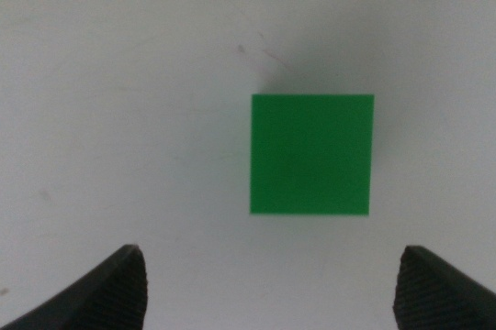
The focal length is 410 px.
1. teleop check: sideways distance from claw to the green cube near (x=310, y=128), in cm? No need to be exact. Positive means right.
+2
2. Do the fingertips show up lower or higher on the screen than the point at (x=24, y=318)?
higher
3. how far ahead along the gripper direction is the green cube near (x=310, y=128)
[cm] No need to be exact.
6
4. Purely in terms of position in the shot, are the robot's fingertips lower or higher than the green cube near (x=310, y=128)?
lower
